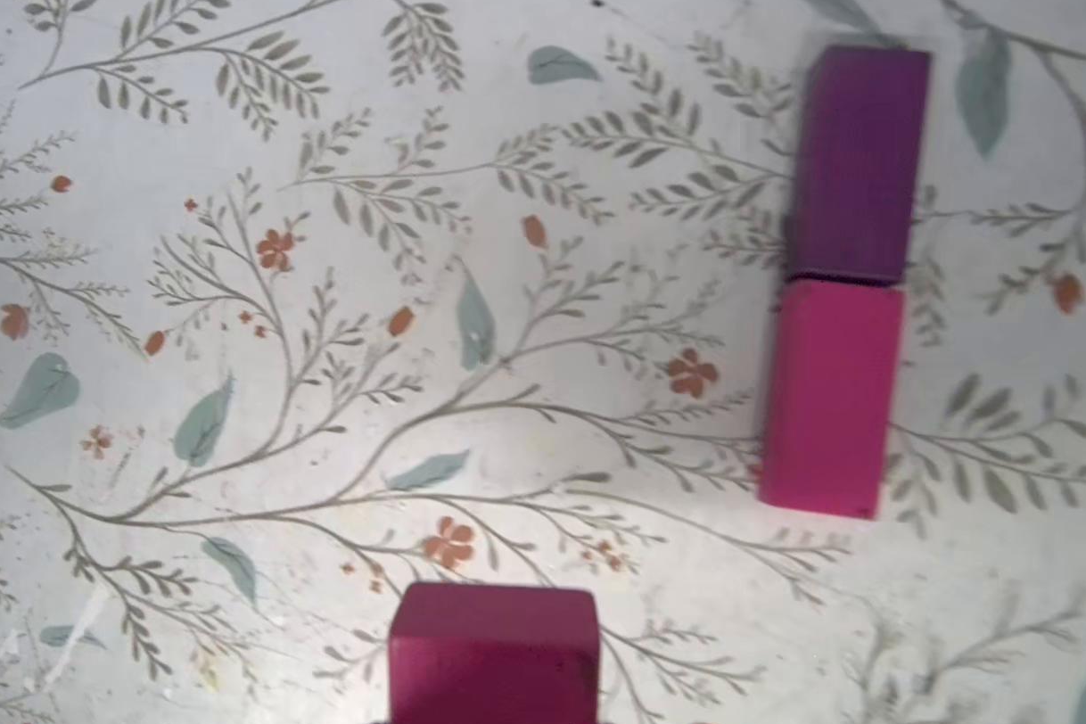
<question>What's the grasp width for the small purple-painted wooden plank @ column 861, row 123 in centimetres?</question>
<answer>3.1 cm wide.</answer>
<question>Estimate the camera's range to the pink block @ column 493, row 650. (Unit: centimetres)</question>
<answer>Roughly 8.3 cm.</answer>
<question>How far is the small purple-painted wooden plank @ column 861, row 123 located from the pink block @ column 493, row 650 in centimetres?</question>
<answer>roughly 16.9 cm</answer>
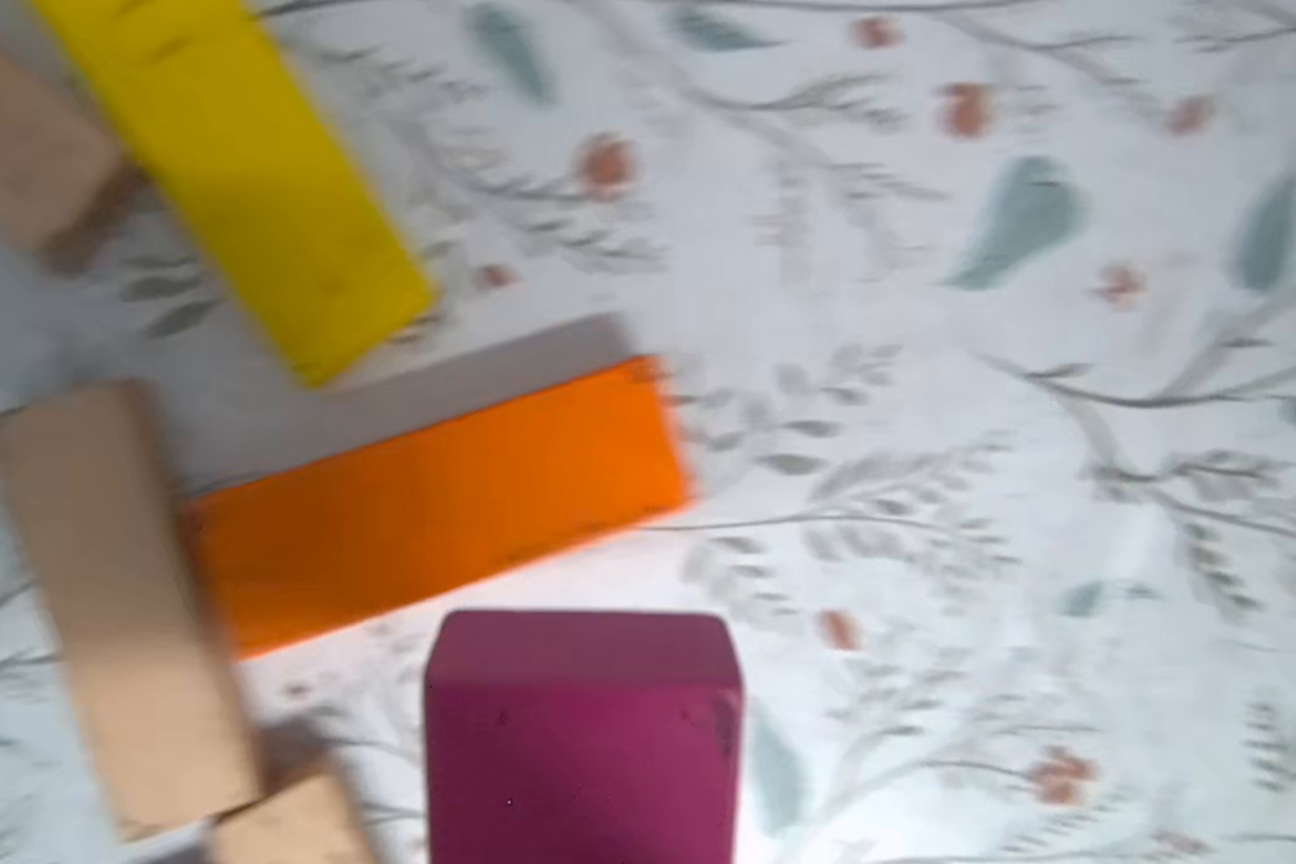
<question>What's the grasp width for the tan block @ column 73, row 446 in centimetres?</question>
<answer>2.4 cm wide.</answer>
<question>Estimate the camera's range to the yellow block @ column 177, row 57. (Unit: centimetres)</question>
<answer>Roughly 14.7 cm.</answer>
<question>How far is the tan block @ column 73, row 446 located from the orange block @ column 376, row 528 in centimetres?</question>
<answer>roughly 5.2 cm</answer>
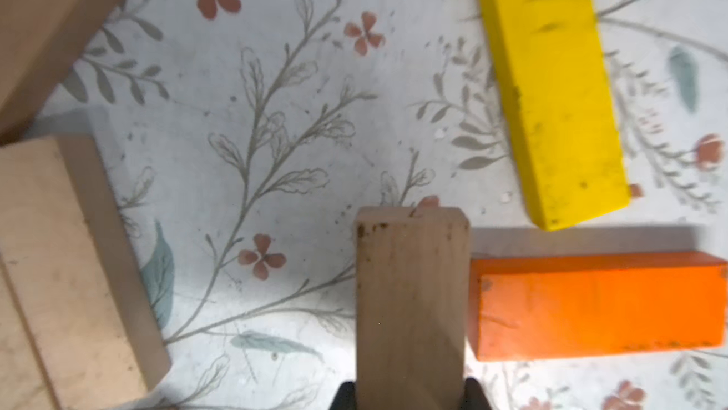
<question>Estimate the camera's range to the orange block @ column 622, row 303. (Unit: centimetres)</question>
<answer>Roughly 12.3 cm.</answer>
<question>How far is the plain tan block @ column 45, row 194 located from the orange block @ column 622, row 303 in centimetres?</question>
<answer>roughly 17.3 cm</answer>
